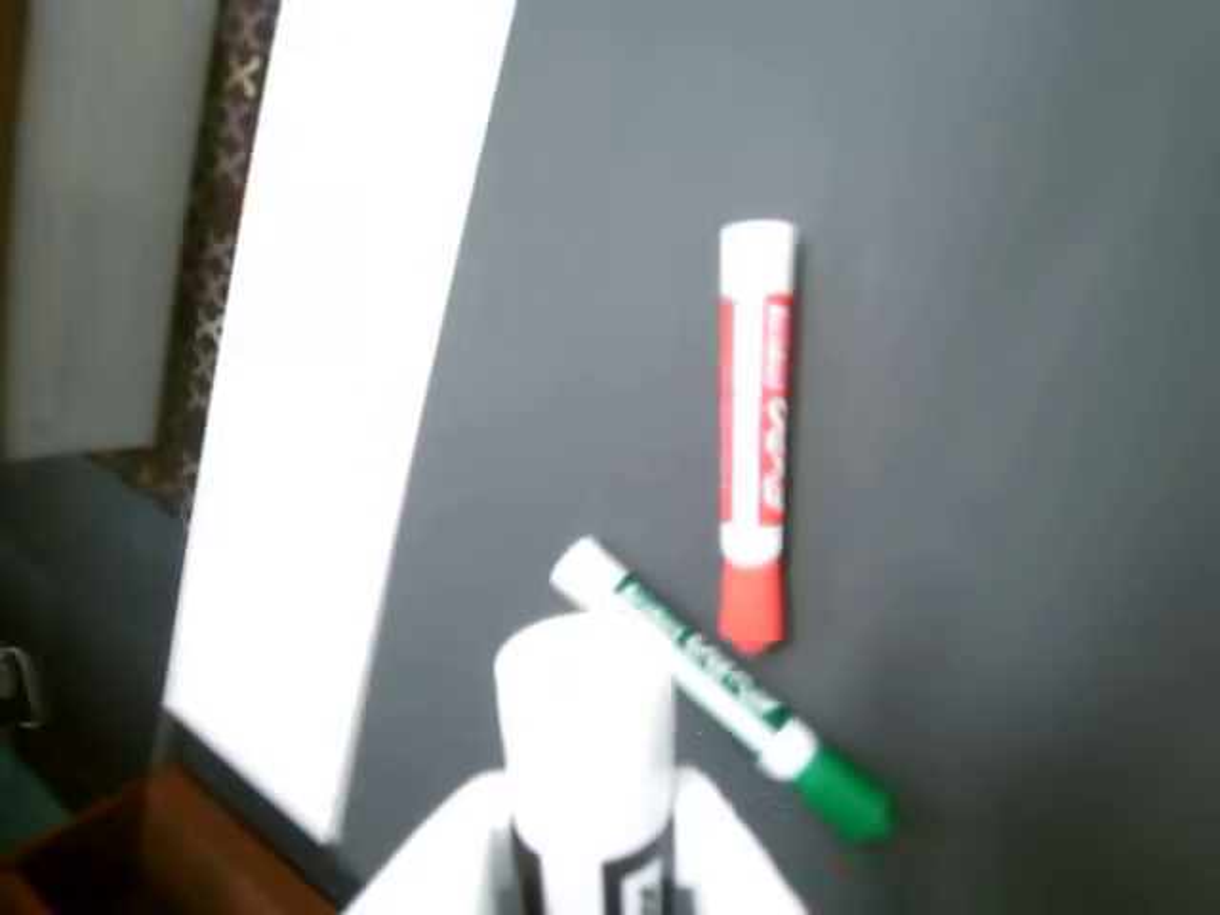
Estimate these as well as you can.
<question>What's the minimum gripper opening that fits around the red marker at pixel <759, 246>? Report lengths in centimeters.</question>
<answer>1.9</answer>
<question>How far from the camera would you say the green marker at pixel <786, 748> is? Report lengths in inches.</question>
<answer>7.7</answer>
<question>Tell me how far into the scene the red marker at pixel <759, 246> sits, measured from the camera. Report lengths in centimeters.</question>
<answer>18.3</answer>
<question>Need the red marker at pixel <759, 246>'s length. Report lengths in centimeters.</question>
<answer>12.9</answer>
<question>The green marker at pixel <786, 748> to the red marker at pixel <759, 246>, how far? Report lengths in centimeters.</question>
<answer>14.5</answer>
